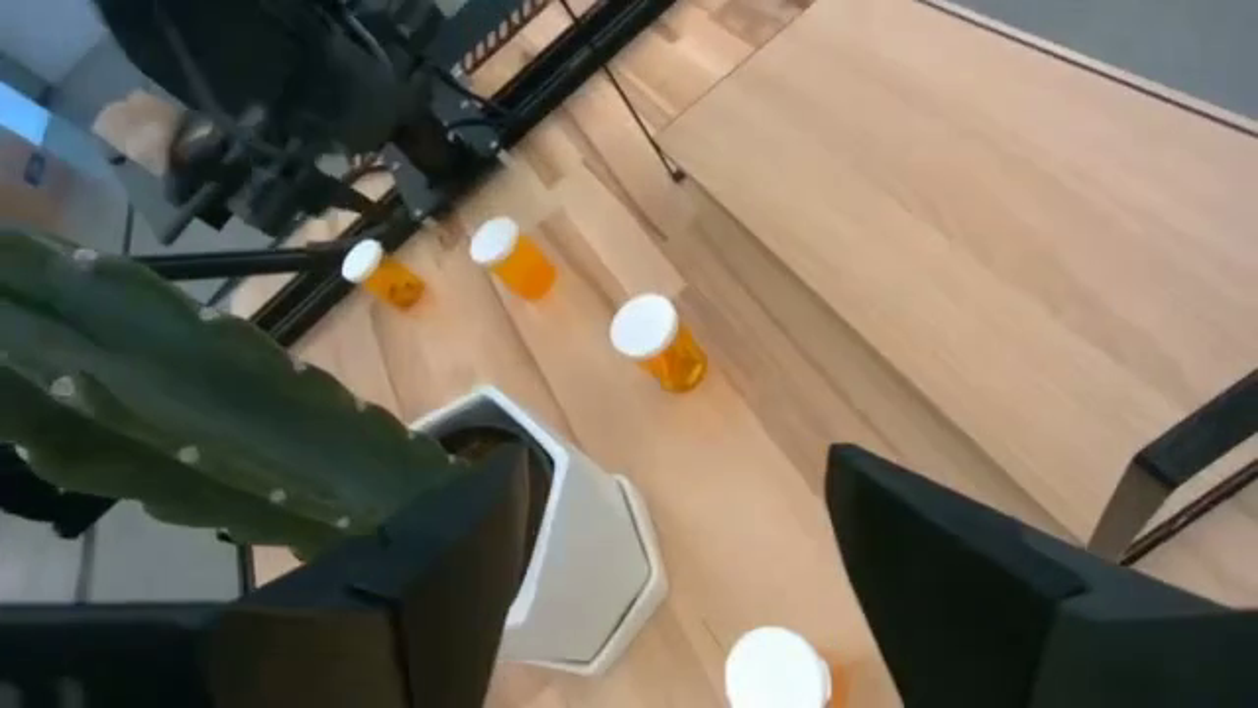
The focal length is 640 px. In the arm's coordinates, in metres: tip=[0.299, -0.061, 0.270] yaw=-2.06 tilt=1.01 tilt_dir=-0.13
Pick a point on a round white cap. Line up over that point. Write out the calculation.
Round white cap: pixel (496, 236)
Where the gripper would land: (914, 657)
Gap right in the image ≈ -0.238 m
Gap up in the image ≈ 0.315 m
Image right, in the arm's axes = (cos(yaw), sin(yaw)) = (cos(-2.06), sin(-2.06)) = (-0.470, -0.883)
Image up, in the arm's axes = (-sin(yaw), cos(yaw)) = (0.883, -0.470)
Move = gap right × image right + gap up × image up = -0.238 × (-0.470, -0.883) + 0.315 × (0.883, -0.470) = (0.390, 0.062) m
Target = tip + move = (0.299, -0.061) + (0.390, 0.062) = (0.689, 0.001) m
Distance to move = √(0.390² + 0.062²) = 0.395 m
Lined up before moving (within 0.02 m)? 0.395 ≥ 0.02, so no
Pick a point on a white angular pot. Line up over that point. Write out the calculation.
White angular pot: pixel (596, 581)
Where the gripper would land: (914, 657)
Gap right in the image ≈ -0.136 m
Gap up in the image ≈ 0.035 m
Image right, in the arm's axes = (cos(yaw), sin(yaw)) = (cos(-2.06), sin(-2.06)) = (-0.470, -0.883)
Image up, in the arm's axes = (-sin(yaw), cos(yaw)) = (0.883, -0.470)
Move = gap right × image right + gap up × image up = -0.136 × (-0.470, -0.883) + 0.035 × (0.883, -0.470) = (0.095, 0.104) m
Target = tip + move = (0.299, -0.061) + (0.095, 0.104) = (0.394, 0.043) m
Distance to move = √(0.095² + 0.104²) = 0.141 m
Lined up before moving (within 0.02 m)? 0.141 ≥ 0.02, so no
